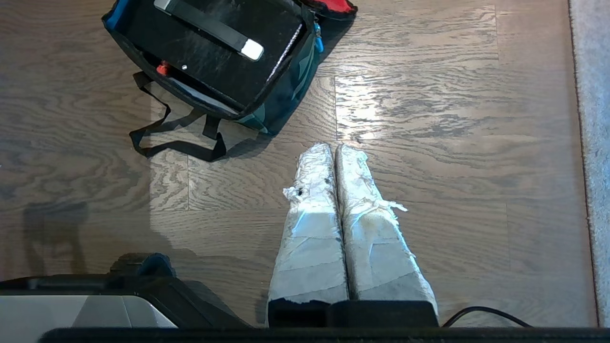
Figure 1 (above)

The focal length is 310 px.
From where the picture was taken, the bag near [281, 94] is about 0.517 m away.
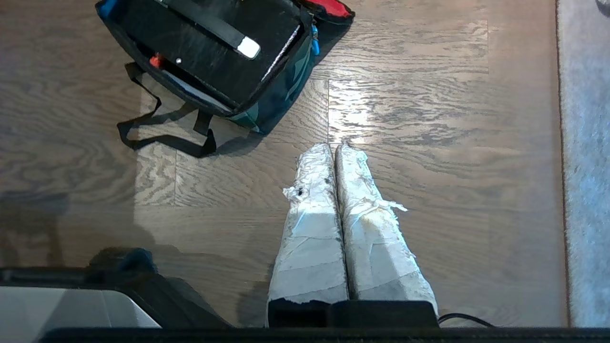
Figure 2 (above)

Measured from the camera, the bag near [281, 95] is 0.537 m away.
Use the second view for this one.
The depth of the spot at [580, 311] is 0.599 m.
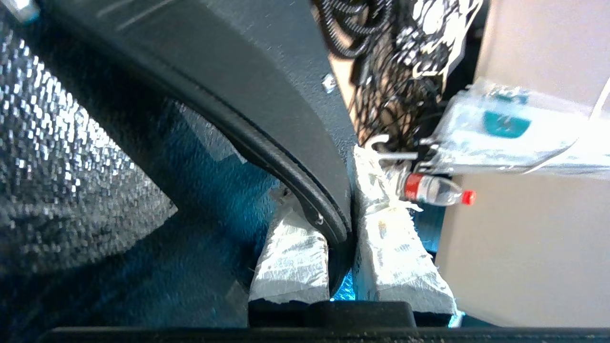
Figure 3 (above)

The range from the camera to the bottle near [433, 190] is 0.755 m.
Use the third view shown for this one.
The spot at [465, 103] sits 0.675 m from the camera.
